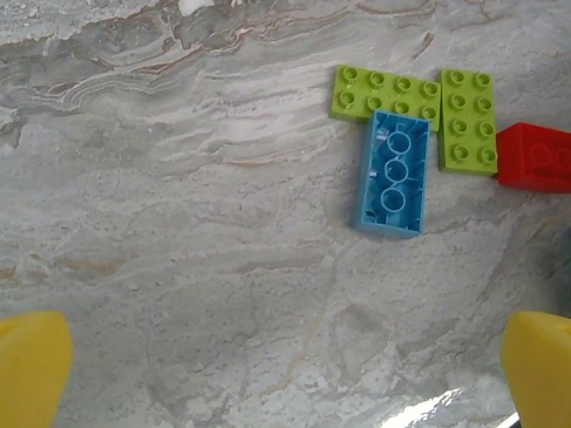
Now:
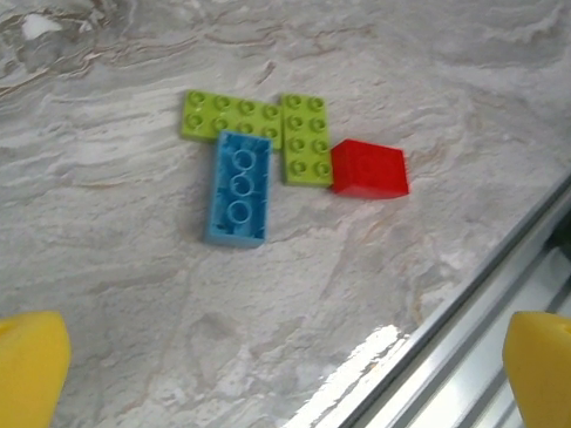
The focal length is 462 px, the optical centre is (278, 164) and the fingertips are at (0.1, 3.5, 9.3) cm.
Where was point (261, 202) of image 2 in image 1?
[417, 191]
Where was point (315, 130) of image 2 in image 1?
[480, 111]
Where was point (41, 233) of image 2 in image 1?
[194, 209]
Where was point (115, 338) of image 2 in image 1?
[261, 318]
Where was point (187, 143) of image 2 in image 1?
[336, 122]
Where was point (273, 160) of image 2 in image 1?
[430, 143]
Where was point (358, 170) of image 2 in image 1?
[530, 159]
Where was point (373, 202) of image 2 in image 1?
[545, 196]
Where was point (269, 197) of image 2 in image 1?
[425, 185]
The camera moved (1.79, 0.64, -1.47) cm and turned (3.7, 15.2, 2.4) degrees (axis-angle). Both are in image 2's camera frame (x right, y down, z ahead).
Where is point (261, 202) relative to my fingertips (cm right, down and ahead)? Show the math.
Match in image 1: (417, 191)
Lens distortion: small
With the camera's turn undone = (417, 191) rotated by (-3.7, -15.2, -2.4) degrees = (292, 216)
Parallax in x = 292 - 261 = 31 px
Pixels from centre = 292 - 278 = 14 px
Depth = (focal length * move right - pixels from centre * move ahead) / parallax = (462 * 1.79 - 14 * (-1.47)) / 31 = (826.98 - (-20.58)) / 31 = 847.56 / 31 = 27.3 cm
Right of the camera = (x - centre x) * depth / focal length = (261 - 278) * 27.3 / 462 = -1.0 cm
Down from the camera = (y - centre y) * depth / focal length = (202 - 164) * 27.3 / 462 = 2.2 cm
From the fingertips = (right, down, depth) - fingertips = (-1.0, 2.2, 27.3) - (0.1, 3.5, 9.3) = (-1.1, -1.3, 18.0) cm
Is that point where the fingertips would close? no
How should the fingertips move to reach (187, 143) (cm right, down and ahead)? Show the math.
Match in image 1: (336, 122)
Lens distortion: small
With the camera's turn undone = (336, 122) rotated by (-3.7, -15.2, -2.4) degrees = (212, 152)
Parallax in x = 212 - 187 = 25 px
Pixels from centre = 212 - 278 = -66 px
Depth = (focal length * move right - pixels from centre * move ahead) / parallax = (462 * 1.79 - (-66) * (-1.47)) / 25 = (826.98 - 97.02) / 25 = 729.96 / 25 = 29.2 cm
Right of the camera = (x - centre x) * depth / focal length = (187 - 278) * 29.2 / 462 = -5.8 cm
Down from the camera = (y - centre y) * depth / focal length = (143 - 164) * 29.2 / 462 = -1.3 cm
From the fingertips = (right, down, depth) - fingertips = (-5.8, -1.3, 29.2) - (0.1, 3.5, 9.3) = (-5.9, -4.8, 19.9) cm
Is that point where the fingertips would close? no
